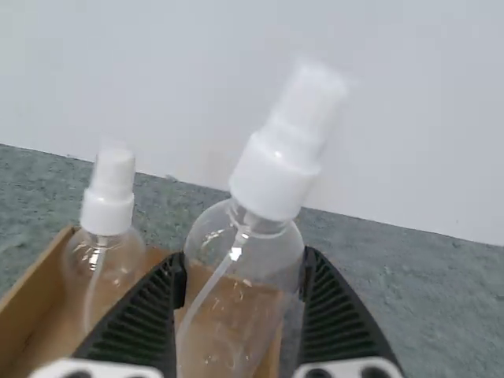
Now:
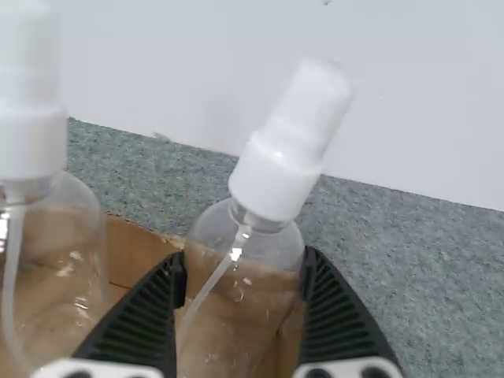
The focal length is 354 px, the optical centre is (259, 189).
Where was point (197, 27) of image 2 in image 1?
[199, 102]
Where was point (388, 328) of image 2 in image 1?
hidden
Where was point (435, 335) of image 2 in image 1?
hidden
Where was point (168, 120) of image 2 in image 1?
[177, 165]
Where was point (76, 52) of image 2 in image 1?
[110, 118]
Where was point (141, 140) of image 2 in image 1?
[155, 180]
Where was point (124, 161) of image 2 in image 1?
[143, 198]
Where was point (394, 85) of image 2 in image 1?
[345, 141]
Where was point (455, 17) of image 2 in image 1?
[385, 96]
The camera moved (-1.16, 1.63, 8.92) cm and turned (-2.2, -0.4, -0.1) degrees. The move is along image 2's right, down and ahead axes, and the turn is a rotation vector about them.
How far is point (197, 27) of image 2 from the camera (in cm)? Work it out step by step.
Match in image 1: (199, 102)
Lens distortion: small
With the camera's turn undone = (199, 102) rotated by (2.2, 0.4, 0.1) degrees = (201, 87)
Parallax in y = 87 - 27 = 60 px
Pixels from centre = 87 - 189 = -102 px
Depth = (focal length * move down - pixels from centre * move ahead) / parallax = (354 * 1.63 - (-102) * 8.92) / 60 = (577.02 - (-909.84)) / 60 = 1486.86 / 60 = 24.8 cm
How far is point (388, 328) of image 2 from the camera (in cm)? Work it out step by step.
Match in image 1: hidden, so can't triangulate
Estimated depth ≈ 22.0 cm
